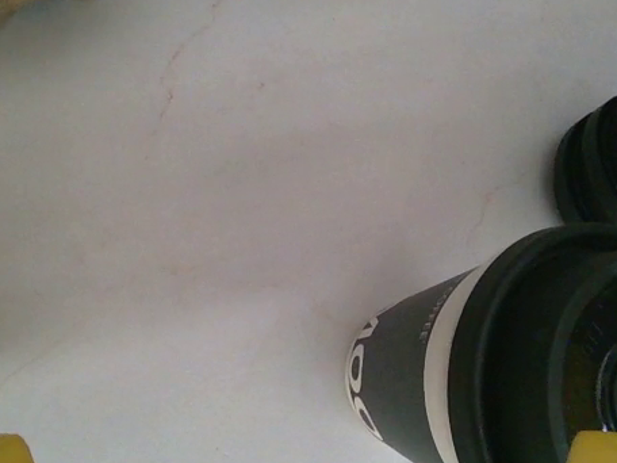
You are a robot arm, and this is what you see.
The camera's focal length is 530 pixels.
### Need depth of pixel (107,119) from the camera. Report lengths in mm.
~229 mm.

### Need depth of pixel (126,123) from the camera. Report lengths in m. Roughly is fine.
~0.23 m.

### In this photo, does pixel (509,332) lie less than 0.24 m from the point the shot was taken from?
Yes.

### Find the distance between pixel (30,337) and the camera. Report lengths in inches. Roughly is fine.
~8 in.

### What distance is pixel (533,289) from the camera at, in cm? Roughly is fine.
~13 cm.

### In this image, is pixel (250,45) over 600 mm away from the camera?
No.

